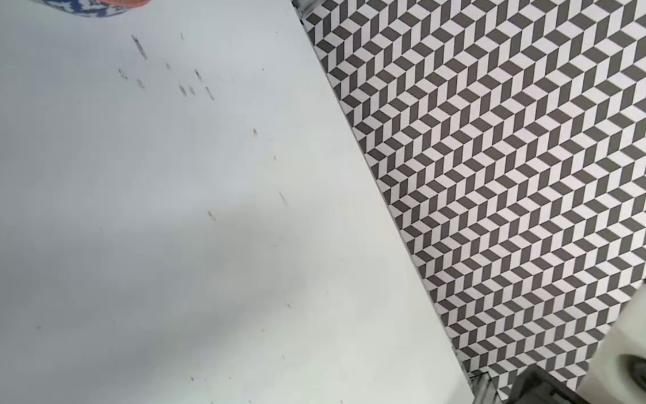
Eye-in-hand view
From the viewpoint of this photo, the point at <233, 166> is eighteen inches away.
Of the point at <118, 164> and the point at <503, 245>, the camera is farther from the point at <503, 245>.
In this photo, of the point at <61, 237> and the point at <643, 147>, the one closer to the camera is the point at <61, 237>.
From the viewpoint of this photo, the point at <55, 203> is thirteen inches away.
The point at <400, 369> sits twenty inches from the camera.
